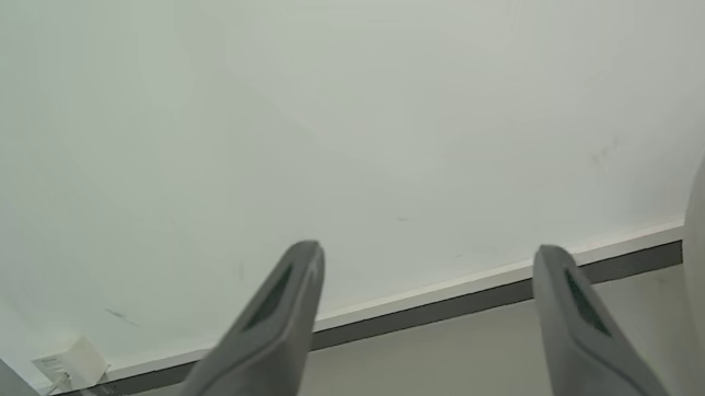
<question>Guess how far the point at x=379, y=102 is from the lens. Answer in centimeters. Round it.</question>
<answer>66</answer>
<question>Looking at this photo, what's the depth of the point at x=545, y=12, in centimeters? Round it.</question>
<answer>57</answer>
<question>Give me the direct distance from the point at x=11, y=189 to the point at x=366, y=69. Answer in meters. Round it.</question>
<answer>0.58</answer>
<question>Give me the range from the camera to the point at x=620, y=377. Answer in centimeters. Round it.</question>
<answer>7</answer>
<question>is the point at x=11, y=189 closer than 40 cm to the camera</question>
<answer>No.</answer>
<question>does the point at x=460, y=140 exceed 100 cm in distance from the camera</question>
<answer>No.</answer>
